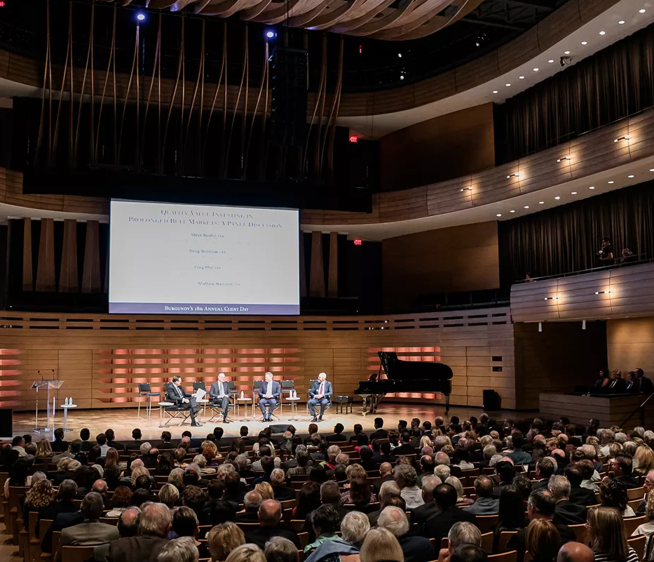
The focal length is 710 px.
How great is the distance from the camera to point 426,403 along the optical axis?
2157cm

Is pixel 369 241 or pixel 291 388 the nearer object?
pixel 291 388

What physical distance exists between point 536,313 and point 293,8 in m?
9.40

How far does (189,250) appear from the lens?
734 inches

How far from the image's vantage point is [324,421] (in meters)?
16.7

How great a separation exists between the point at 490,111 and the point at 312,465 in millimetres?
17504

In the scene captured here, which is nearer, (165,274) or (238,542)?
(238,542)

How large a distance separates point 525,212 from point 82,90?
42.3ft

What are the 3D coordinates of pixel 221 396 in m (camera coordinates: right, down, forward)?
(-2.42, 2.65, 16.53)

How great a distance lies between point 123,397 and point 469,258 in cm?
1128

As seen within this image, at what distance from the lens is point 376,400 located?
18.7m

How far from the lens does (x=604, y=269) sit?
1607 cm

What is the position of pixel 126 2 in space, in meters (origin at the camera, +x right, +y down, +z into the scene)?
(-4.07, -5.66, 14.50)

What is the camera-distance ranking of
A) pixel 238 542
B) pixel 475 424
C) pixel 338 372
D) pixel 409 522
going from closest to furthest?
1. pixel 238 542
2. pixel 409 522
3. pixel 475 424
4. pixel 338 372

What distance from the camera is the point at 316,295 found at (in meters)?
22.8

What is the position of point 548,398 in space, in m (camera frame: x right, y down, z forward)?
(5.26, 2.80, 16.91)

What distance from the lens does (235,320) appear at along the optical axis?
21.6 meters

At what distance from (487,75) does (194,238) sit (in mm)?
9030

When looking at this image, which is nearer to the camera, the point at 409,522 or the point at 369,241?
the point at 409,522

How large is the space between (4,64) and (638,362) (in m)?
17.5

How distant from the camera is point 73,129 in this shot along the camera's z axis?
65.8ft

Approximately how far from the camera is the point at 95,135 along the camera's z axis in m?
20.3

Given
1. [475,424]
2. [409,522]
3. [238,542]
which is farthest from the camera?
[475,424]
